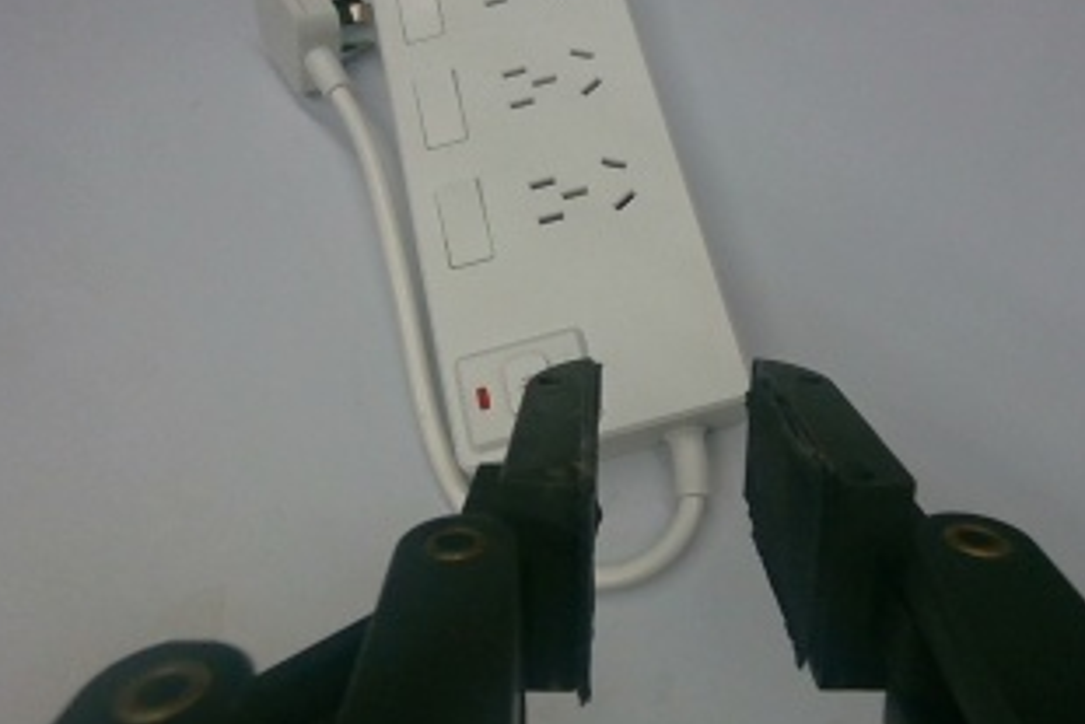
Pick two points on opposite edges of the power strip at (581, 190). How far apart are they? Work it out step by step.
Real size ≈ 8.4 cm
Opposite edges: (413, 220), (679, 173)
Size in pixels = √((679 - 413)² + (220 - 173)²) = 270 px
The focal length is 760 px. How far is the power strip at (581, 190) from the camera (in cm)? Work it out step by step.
Distance from the camera = focal length · real size / size in pixels = 760 · 8.4 / 270 = 23.6 cm
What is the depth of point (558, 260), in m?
0.23
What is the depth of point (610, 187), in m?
0.23
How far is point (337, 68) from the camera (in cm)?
26.3
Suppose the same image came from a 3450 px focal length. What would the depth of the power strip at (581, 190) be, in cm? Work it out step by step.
Distance from the camera = focal length · real size / size in pixels = 3450 · 8.4 / 270 = 107.3 cm
